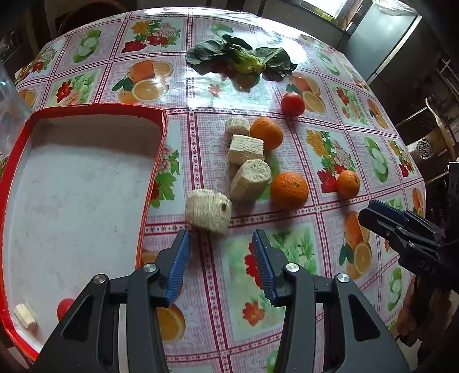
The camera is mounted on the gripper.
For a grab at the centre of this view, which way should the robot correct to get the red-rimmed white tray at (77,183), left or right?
left
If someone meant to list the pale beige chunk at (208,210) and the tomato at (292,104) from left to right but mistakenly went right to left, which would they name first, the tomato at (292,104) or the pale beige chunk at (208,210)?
the tomato
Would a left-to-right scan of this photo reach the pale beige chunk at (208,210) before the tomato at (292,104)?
yes
